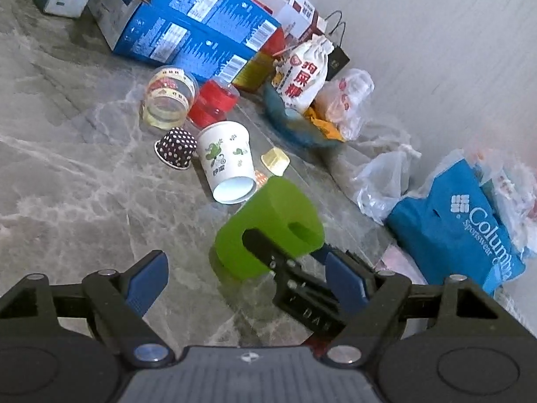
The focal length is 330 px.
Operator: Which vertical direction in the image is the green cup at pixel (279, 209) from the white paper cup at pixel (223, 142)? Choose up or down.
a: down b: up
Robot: a
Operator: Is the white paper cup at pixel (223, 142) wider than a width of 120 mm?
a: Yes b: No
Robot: b
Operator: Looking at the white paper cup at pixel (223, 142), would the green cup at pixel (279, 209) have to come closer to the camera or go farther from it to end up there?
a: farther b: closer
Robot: a
